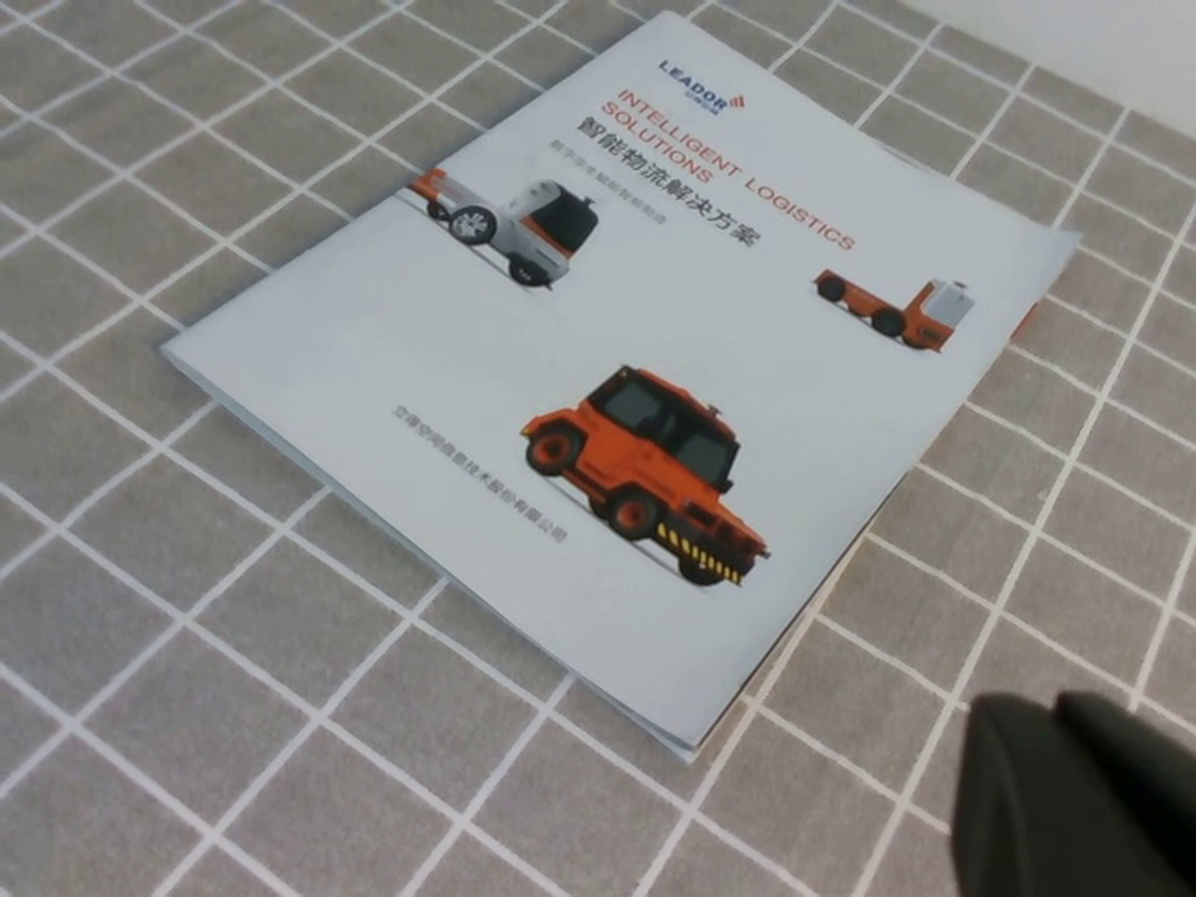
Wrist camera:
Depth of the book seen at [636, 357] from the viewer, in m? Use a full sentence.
The distance between the lens and the book seen at [636, 357] is 0.413m.
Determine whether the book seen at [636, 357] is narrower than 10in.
yes
